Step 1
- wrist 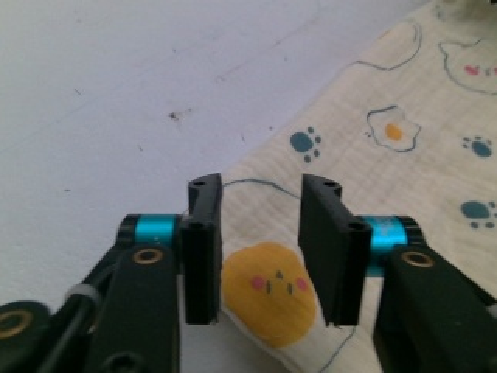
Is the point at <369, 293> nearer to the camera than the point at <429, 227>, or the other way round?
the point at <369, 293>

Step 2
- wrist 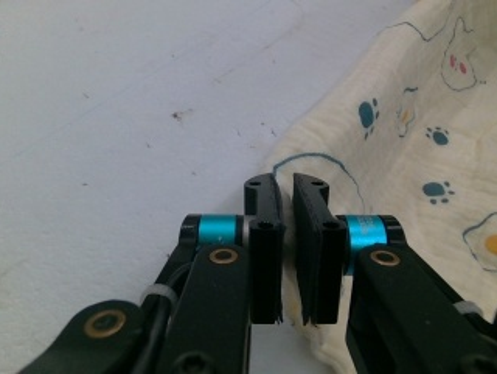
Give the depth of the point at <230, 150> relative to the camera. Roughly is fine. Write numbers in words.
eight inches

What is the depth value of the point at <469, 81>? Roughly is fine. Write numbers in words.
nine inches

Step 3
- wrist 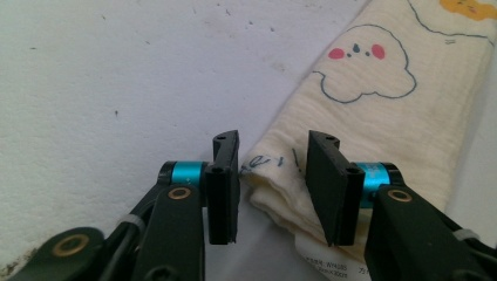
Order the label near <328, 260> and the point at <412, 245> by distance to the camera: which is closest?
the point at <412, 245>

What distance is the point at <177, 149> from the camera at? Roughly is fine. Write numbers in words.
four inches

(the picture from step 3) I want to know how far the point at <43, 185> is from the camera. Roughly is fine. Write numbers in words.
four inches

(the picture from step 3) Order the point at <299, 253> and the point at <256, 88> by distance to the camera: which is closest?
the point at <299, 253>

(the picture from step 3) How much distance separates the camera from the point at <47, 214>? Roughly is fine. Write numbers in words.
four inches

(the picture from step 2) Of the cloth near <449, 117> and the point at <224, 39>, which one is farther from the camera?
the point at <224, 39>

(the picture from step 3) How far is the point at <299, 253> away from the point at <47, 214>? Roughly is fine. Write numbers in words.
four inches

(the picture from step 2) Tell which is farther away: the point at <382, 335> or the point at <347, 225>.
the point at <347, 225>

